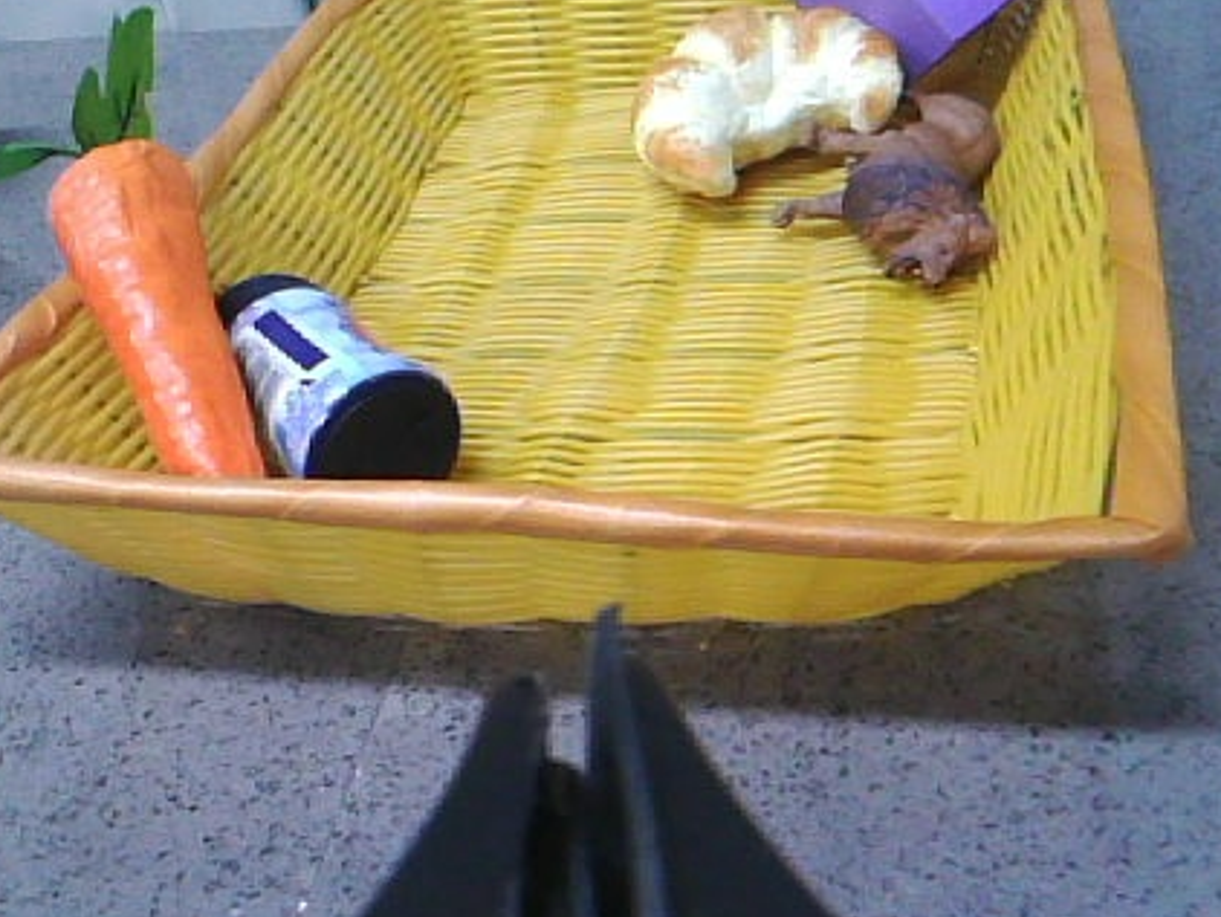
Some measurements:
To reach the carrot, the yellow basket at pixel [507, 516] would have to move horizontally in the image, toward the left.
the depth move for the bread roll to reach the yellow basket at pixel [507, 516], relative to the camera, is closer
the on-screen vertical direction for getting the carrot to the bread roll is up
